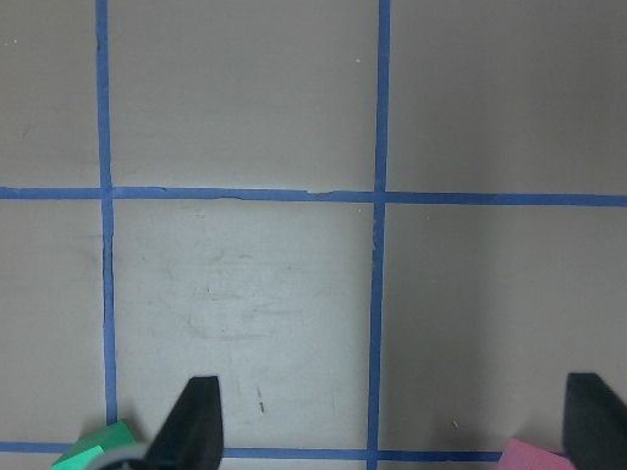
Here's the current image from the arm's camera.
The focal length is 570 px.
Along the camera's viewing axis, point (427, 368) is 0.51 meters out.
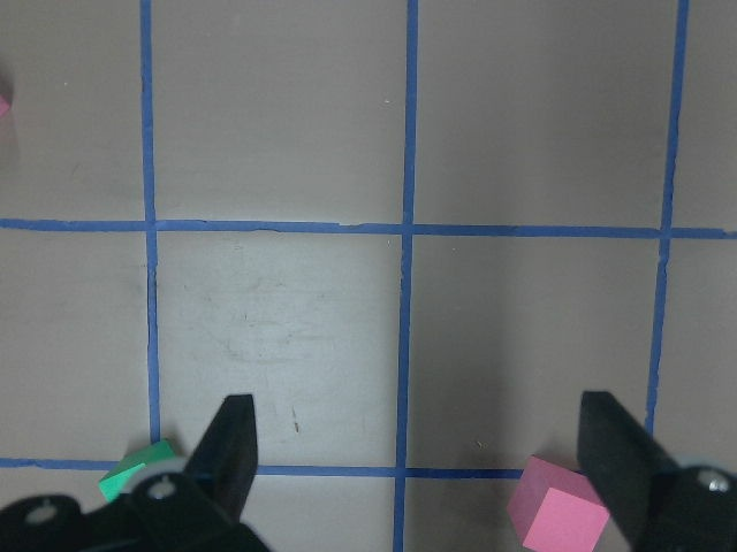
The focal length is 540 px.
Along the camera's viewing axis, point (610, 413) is 0.13 meters out.
